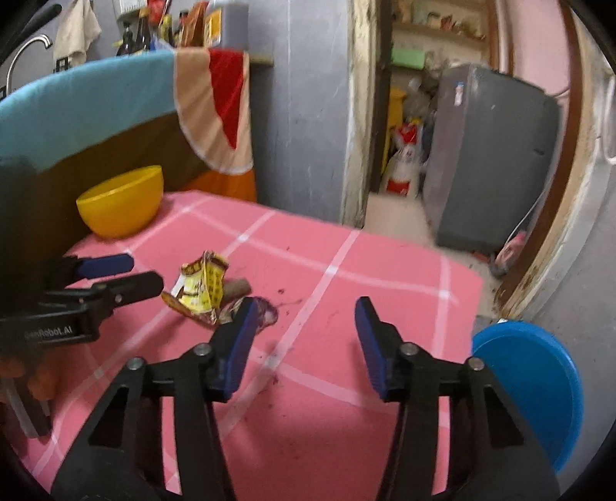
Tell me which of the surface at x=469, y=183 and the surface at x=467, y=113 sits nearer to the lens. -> surface at x=467, y=113
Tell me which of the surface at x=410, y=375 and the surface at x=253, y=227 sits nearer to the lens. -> surface at x=410, y=375
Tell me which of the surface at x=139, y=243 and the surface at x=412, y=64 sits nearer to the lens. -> surface at x=139, y=243
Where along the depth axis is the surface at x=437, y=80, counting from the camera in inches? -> 37.1
